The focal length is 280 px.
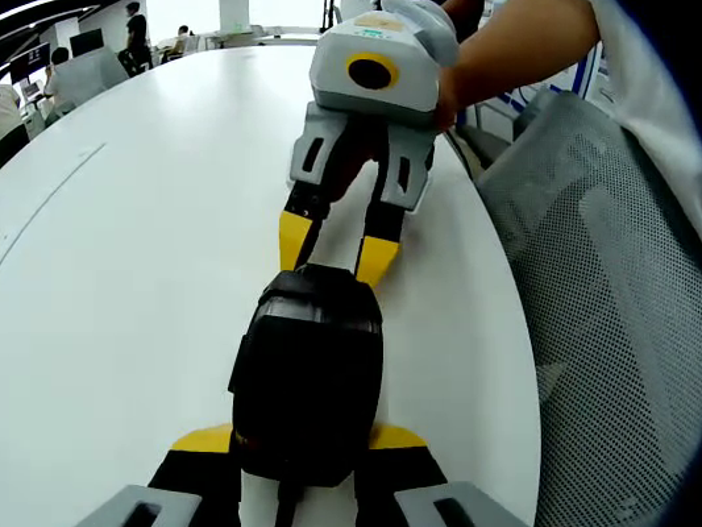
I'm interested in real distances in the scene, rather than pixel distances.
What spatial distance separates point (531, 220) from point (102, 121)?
810 millimetres

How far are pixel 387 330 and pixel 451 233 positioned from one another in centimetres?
12.2

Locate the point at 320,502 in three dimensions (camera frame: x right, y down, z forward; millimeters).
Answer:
(-10, 119, 103)

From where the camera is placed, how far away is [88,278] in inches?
6.07

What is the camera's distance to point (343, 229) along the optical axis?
225 mm

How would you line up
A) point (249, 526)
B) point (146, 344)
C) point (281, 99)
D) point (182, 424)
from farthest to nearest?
point (281, 99), point (146, 344), point (182, 424), point (249, 526)

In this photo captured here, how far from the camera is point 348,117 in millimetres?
177

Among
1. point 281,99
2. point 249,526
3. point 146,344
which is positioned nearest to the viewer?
point 249,526

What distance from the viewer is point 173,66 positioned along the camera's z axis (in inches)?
31.02

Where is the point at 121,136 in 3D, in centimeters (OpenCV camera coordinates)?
(-37.4, -23.2, 32.1)

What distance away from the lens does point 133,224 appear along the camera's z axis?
19.8cm

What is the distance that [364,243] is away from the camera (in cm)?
16.8

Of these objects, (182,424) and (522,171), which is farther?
(522,171)

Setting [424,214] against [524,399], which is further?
[424,214]

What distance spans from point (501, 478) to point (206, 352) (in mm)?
203

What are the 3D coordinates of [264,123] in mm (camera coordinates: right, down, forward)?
(-116, -203, 351)

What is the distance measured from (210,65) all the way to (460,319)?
3.506 ft

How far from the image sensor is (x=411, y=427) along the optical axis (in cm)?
13.6

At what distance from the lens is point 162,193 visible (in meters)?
0.229

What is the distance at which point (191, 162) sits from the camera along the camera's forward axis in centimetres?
26.8

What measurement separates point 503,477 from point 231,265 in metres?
0.238

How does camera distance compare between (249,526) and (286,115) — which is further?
(286,115)

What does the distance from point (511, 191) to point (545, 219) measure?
6.3 cm
